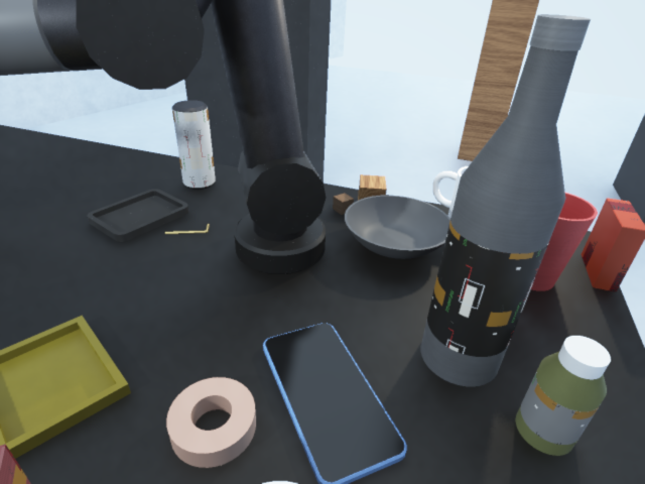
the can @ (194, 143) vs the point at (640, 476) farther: the can @ (194, 143)
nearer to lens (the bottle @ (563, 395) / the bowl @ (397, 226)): the bottle
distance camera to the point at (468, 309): 35.0 cm
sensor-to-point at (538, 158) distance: 28.7 cm
